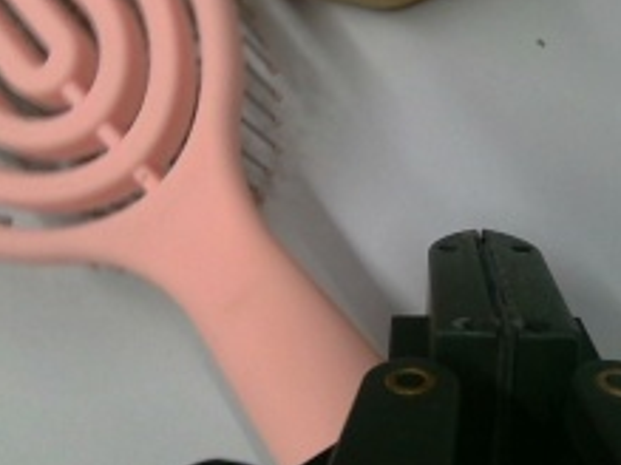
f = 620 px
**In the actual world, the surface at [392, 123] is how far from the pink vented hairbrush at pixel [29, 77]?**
~68 mm

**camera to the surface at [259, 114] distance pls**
~141 mm

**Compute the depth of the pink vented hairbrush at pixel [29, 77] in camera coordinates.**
~114 mm

